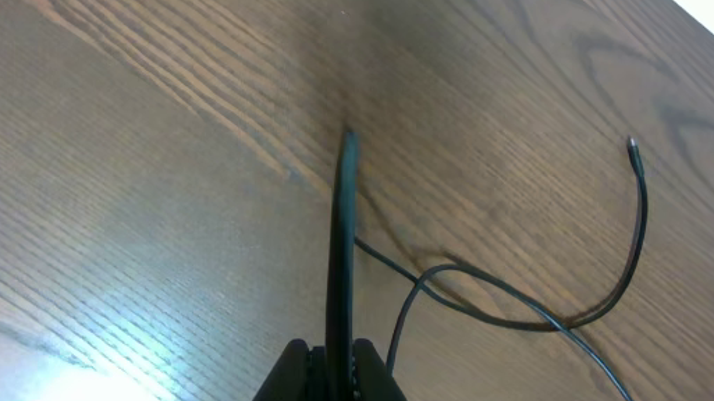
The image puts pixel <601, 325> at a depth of 39.5 centimetres.
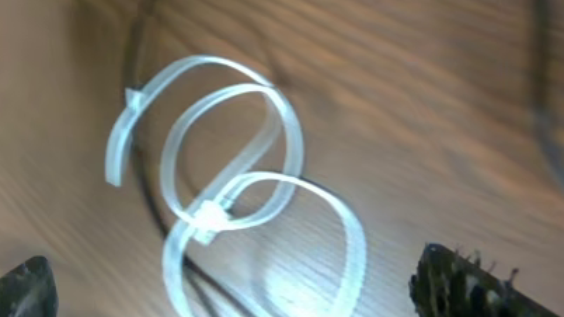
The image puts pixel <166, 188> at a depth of 31.0 centimetres.
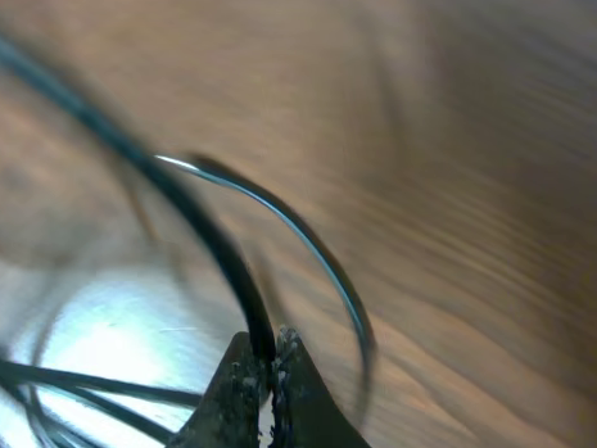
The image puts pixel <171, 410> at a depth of 21.1 centimetres.
